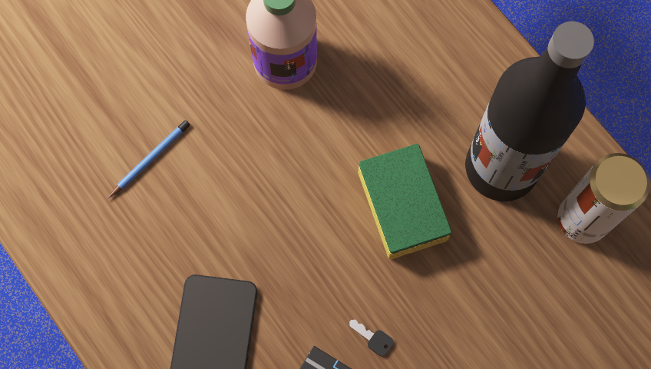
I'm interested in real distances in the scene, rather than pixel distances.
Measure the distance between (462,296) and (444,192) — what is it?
0.107 meters

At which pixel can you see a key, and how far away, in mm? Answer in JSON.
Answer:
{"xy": [374, 338], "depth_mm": 953}

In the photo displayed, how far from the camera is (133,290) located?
3.184 feet

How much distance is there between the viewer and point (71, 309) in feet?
3.167

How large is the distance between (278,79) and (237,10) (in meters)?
0.105

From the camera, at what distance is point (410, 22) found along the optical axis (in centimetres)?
105.3

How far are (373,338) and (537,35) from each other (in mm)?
1018

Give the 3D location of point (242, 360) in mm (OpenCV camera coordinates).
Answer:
(-79, 169, 943)

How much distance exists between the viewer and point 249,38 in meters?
0.959

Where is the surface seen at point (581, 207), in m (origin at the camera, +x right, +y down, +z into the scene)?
(0.235, 0.021, 0.905)

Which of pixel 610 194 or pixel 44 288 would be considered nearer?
pixel 610 194

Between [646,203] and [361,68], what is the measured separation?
0.322 m

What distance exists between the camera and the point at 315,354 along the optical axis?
885mm

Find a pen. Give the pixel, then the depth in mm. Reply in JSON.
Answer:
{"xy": [150, 157], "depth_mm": 1002}

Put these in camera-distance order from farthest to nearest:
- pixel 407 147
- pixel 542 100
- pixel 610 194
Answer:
1. pixel 407 147
2. pixel 610 194
3. pixel 542 100

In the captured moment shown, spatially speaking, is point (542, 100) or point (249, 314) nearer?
point (542, 100)

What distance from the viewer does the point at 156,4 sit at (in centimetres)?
105.9

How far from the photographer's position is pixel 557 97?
30.69 inches

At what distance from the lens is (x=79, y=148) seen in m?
1.013
